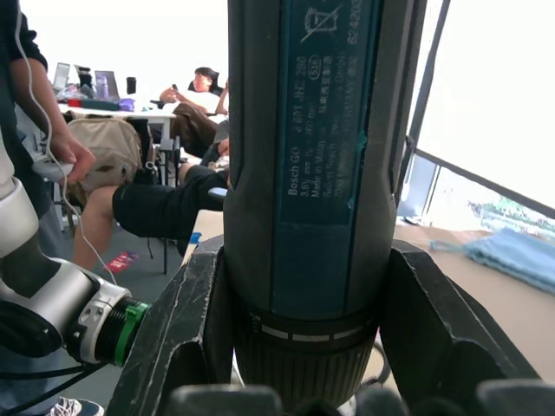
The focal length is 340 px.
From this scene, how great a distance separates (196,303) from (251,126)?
0.111 ft

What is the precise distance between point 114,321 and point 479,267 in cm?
65.8

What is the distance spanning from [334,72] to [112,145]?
1.385 m

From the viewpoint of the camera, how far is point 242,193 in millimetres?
67

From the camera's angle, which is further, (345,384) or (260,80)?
(345,384)

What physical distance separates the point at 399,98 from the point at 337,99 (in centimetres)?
1.2

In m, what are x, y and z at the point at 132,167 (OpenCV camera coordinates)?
(-0.561, -0.146, 1.332)

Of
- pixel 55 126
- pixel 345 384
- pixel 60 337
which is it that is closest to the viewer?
pixel 345 384

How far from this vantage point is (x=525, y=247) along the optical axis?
73.0 centimetres

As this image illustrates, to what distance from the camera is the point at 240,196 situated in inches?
2.66

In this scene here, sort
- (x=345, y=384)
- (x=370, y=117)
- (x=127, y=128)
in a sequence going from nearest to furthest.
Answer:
(x=370, y=117), (x=345, y=384), (x=127, y=128)

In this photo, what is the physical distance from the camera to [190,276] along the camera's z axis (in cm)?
7.1

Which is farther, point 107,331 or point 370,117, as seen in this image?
point 107,331

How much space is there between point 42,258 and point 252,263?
0.883ft

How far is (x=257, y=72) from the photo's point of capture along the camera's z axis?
0.196 ft

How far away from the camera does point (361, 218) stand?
0.065m

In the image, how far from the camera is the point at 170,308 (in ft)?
0.205

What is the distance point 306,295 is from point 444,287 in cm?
2.7

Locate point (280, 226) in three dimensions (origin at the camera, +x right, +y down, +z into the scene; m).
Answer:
(0.001, 0.004, 0.065)

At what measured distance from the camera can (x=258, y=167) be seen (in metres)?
0.063

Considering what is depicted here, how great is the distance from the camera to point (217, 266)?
0.246 feet

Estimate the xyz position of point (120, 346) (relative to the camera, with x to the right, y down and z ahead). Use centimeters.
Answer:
(-12.4, 11.4, 27.2)

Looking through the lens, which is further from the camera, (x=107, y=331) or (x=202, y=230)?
(x=202, y=230)
